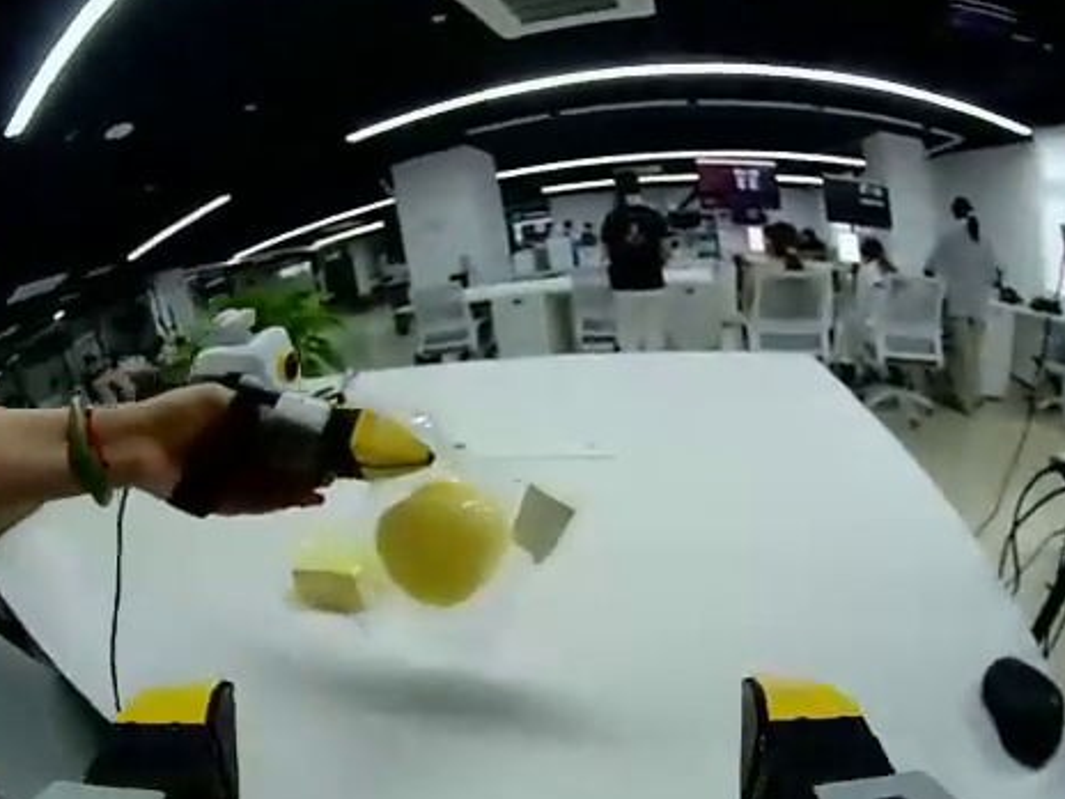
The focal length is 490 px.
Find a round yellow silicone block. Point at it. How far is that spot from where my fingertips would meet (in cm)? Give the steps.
Where the fingertips would meet: at (528, 673), depth ≈ 12.8 cm
Round yellow silicone block: at (441, 540), depth ≈ 28.0 cm
Forward = object depth - fingertip depth = 28.0 - 12.8 = 15.2 cm
Right of the fingertips ≈ -3.8 cm
Down from the fingertips ≈ -1.7 cm
Total distance = sqrt(forward^2 + right^2 + down^2) = sqrt(15.2^2 + (-3.8)^2 + (-1.7)^2) = 15.8 cm
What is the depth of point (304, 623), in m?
0.430
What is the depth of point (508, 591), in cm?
43.3
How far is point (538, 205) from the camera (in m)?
4.925
